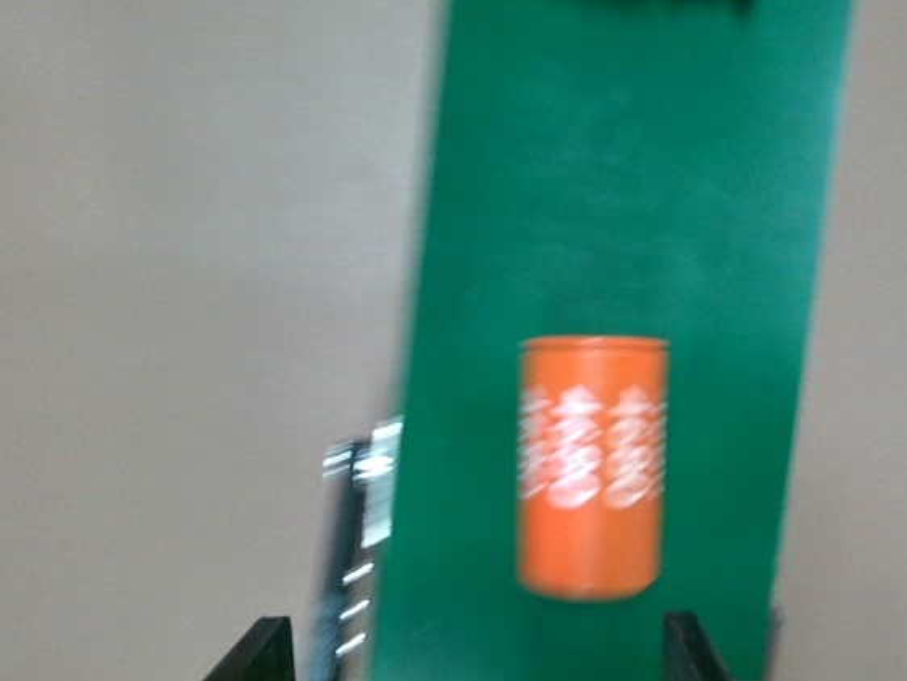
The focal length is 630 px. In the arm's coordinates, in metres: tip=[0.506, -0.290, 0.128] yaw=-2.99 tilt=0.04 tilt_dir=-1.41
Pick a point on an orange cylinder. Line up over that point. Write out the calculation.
Orange cylinder: at (591, 463)
Spot straight below the gripper: (494, 548)
Offset right in the picture ≈ 0.035 m
Offset up in the picture ≈ 0.034 m
Picture right, in the arm's axes = (cos(yaw), sin(yaw)) = (cos(-2.99), sin(-2.99)) = (-0.989, -0.151)
Picture up, in the arm's axes = (-sin(yaw), cos(yaw)) = (0.151, -0.989)
Move = offset right · picture right + offset up · picture up = 0.035 · (-0.989, -0.151) + 0.034 · (0.151, -0.989) = (-0.029, -0.039) m
Target = tip + move = (0.506, -0.290) + (-0.029, -0.039) = (0.477, -0.329) m
Length of the move = √((-0.029)² + (-0.039)²) = 0.049 m
Lined up before moving (within 0.02 m)? 0.049 ≥ 0.02, so no
